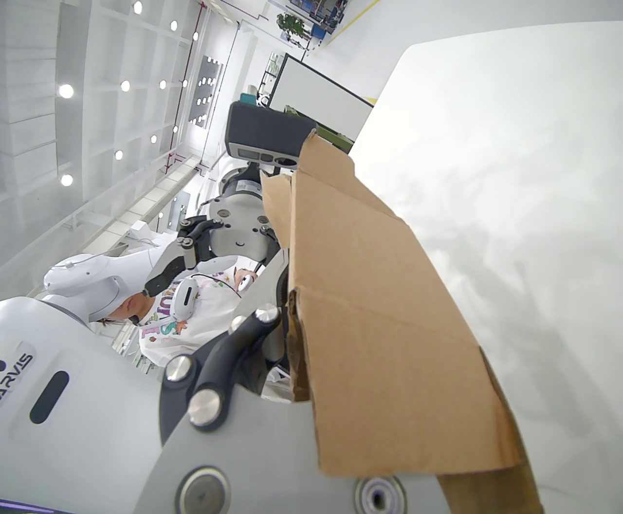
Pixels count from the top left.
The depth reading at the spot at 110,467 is 29.5 centimeters.
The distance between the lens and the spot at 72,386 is 29.9 centimeters.
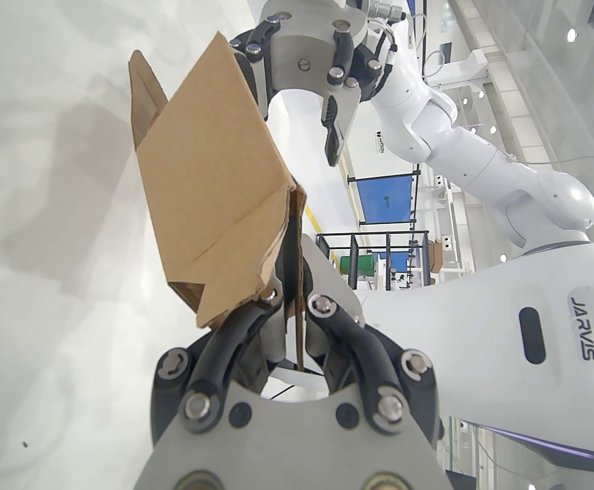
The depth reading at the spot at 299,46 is 15.0 centimeters.
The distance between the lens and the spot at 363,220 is 440.0 centimeters.
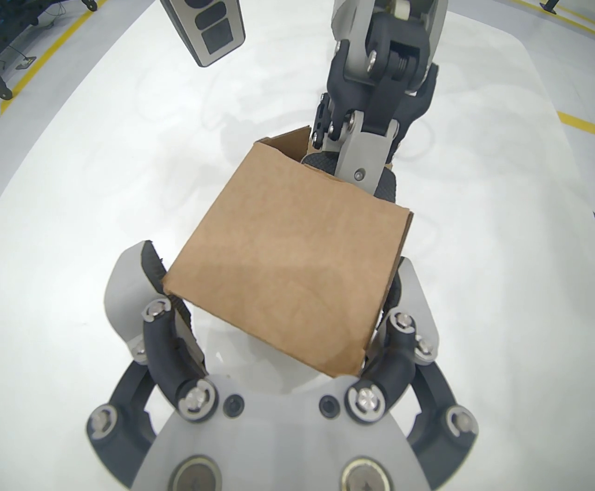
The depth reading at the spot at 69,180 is 19.0 centimeters.
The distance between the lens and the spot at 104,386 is 13.7 centimeters.
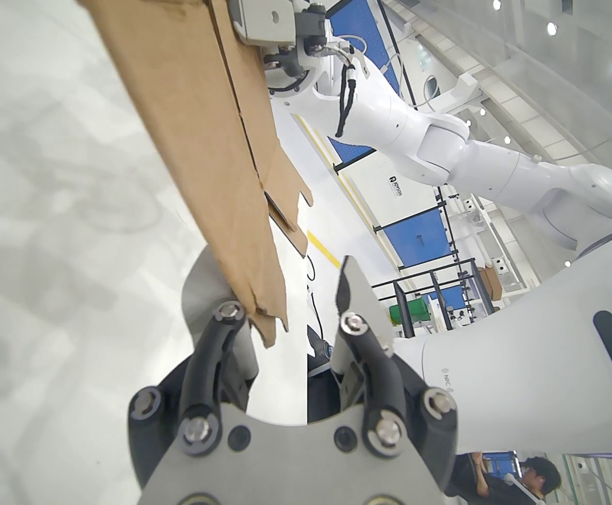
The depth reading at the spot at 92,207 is 20.7 centimeters.
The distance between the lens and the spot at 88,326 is 17.4 centimeters.
